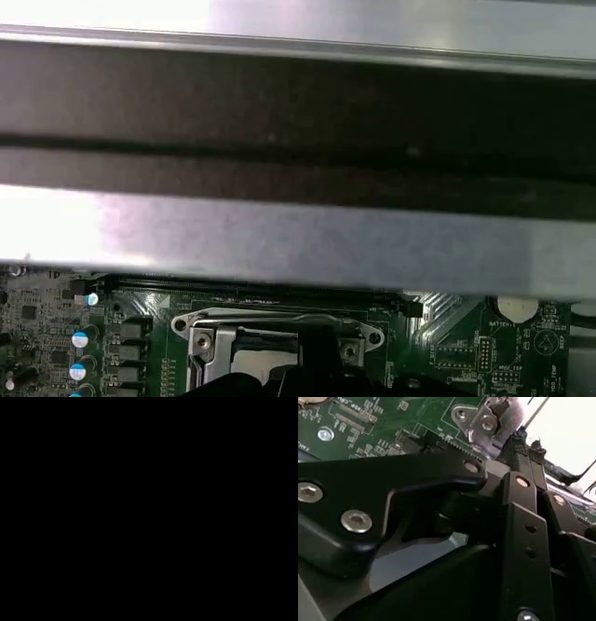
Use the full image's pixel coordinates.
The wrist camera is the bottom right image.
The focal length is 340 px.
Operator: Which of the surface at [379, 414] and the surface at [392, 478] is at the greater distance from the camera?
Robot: The surface at [379, 414].
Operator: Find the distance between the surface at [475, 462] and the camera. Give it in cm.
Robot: 11.6 cm.
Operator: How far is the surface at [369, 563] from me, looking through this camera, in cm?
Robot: 7.6 cm.
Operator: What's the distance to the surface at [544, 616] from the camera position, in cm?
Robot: 6.6 cm.
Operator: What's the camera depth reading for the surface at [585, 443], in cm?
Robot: 15.4 cm.
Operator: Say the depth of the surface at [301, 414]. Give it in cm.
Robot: 17.5 cm.
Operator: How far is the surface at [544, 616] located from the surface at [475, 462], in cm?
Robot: 6.3 cm.
